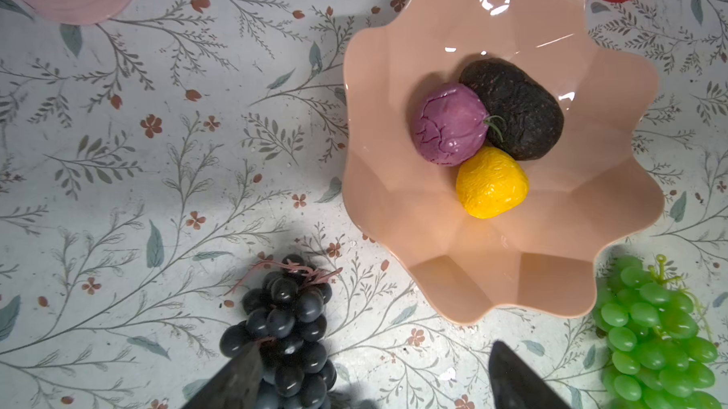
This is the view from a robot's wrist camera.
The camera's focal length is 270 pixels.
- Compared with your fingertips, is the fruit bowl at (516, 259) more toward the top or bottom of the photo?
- Top
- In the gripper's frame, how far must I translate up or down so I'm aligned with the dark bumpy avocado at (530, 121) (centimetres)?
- 4.8 centimetres up
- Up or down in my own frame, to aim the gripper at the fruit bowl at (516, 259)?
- Down
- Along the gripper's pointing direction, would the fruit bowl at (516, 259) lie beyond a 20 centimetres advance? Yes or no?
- No
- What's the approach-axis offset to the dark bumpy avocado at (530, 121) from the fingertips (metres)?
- 0.142 metres
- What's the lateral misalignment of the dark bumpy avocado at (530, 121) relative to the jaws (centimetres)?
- 11.9 centimetres to the right
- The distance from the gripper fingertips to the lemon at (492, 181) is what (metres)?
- 0.153 metres
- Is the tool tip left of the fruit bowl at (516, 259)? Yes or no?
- Yes
